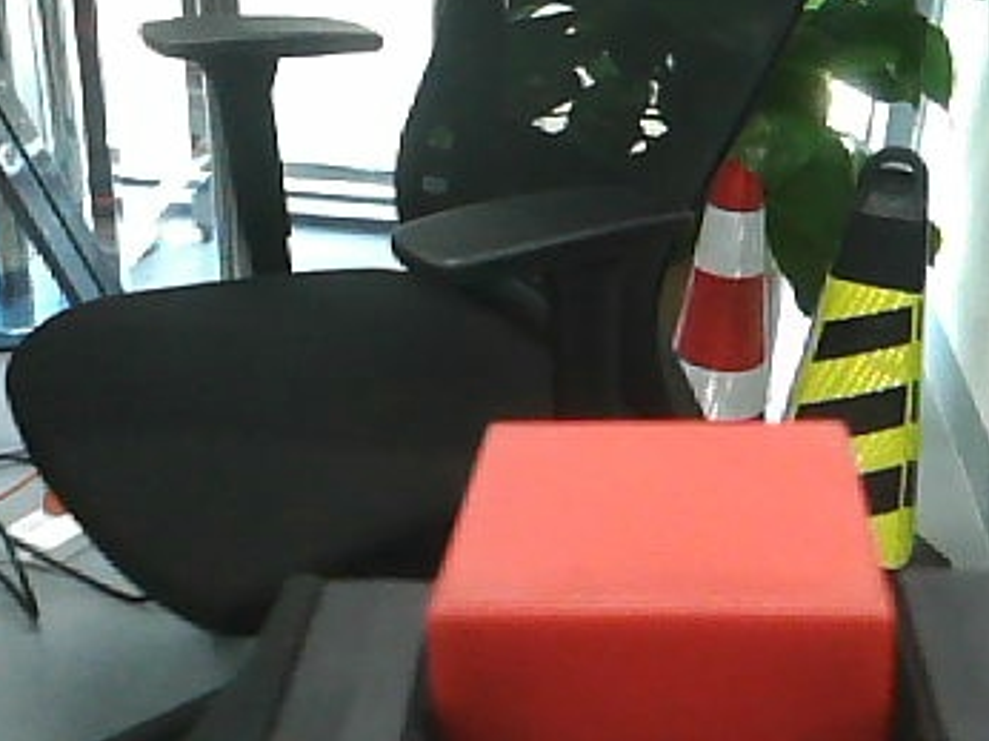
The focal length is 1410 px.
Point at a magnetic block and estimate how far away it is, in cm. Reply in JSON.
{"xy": [664, 625], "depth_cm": 9.3}
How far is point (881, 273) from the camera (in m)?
1.726
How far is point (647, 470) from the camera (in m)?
0.109
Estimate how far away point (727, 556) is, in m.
0.098
